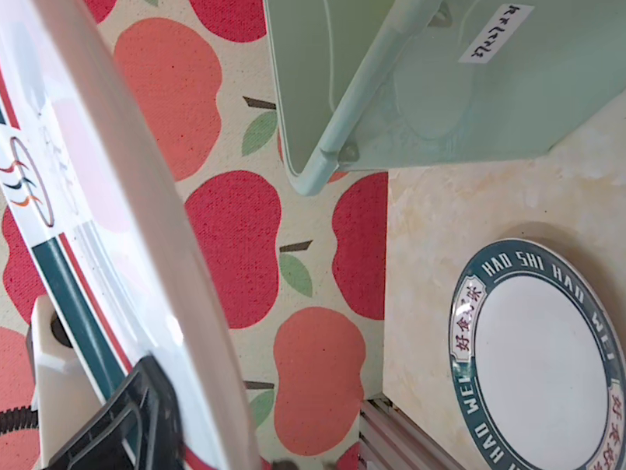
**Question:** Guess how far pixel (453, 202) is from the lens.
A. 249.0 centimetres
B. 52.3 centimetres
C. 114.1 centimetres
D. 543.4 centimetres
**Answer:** B.

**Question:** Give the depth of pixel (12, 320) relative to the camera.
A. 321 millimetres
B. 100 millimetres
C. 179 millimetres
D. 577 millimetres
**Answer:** D.

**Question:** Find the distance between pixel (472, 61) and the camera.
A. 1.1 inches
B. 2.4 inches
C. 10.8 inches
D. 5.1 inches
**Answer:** C.

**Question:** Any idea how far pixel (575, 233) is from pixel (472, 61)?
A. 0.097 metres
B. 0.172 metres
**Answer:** B.

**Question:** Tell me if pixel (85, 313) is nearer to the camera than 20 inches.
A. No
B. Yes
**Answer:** B.

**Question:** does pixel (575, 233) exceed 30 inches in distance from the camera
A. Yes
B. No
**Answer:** B.

